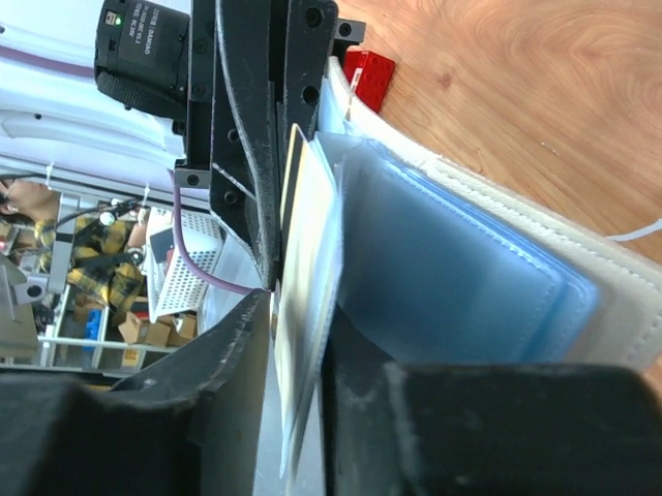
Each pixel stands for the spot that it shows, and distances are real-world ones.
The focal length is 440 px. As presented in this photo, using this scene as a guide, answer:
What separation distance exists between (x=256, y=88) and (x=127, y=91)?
0.128 metres

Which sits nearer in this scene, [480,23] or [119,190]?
[480,23]

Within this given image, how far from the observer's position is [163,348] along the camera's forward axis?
13.543 ft

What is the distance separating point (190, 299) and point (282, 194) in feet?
2.894

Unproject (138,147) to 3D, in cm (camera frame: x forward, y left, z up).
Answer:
(40.4, 18.0, 9.4)

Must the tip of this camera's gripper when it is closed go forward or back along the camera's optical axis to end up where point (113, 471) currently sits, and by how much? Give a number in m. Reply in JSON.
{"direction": "back", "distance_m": 0.103}

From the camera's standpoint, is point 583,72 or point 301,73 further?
point 583,72

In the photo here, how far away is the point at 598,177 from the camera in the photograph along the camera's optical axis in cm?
24.4

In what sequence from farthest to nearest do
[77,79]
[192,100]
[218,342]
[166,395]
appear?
[77,79], [192,100], [218,342], [166,395]

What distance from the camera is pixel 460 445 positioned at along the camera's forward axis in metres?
0.031

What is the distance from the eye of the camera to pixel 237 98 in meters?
0.175

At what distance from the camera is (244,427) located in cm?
11.2

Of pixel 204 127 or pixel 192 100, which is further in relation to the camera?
pixel 204 127

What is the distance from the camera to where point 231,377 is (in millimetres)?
90

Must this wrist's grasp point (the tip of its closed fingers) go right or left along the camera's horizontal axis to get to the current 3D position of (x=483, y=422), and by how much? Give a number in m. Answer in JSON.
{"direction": "right", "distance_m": 0.024}

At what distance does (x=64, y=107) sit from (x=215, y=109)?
0.194 m

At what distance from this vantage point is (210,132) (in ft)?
0.719

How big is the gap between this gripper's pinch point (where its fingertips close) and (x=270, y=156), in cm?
5.8

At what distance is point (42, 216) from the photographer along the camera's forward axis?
1.421 meters

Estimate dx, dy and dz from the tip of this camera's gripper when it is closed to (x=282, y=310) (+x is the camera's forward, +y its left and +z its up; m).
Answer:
(0.002, 0.003, -0.004)

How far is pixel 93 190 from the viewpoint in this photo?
0.750 meters

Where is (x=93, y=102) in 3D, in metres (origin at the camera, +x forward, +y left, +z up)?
(0.309, 0.171, 0.105)

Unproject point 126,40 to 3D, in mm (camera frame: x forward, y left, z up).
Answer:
(241, 115, 117)

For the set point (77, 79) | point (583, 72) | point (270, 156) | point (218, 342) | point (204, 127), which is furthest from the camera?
point (77, 79)

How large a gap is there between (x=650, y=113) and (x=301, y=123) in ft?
0.584

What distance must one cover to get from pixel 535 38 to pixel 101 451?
34.0 centimetres

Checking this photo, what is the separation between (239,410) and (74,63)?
0.309 m
